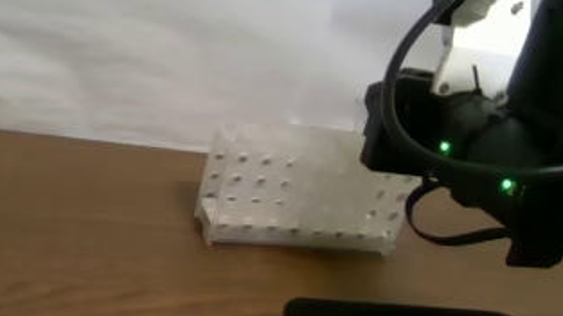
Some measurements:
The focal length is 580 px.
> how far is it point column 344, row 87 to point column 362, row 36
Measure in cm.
They're about 5.6 centimeters apart.
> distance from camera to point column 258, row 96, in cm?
65.4 centimeters or so.
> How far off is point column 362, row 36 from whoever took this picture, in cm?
Roughly 66.7 centimeters from the viewpoint.
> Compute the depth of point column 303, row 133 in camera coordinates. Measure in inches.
20.2 inches.
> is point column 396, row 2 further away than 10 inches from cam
Yes
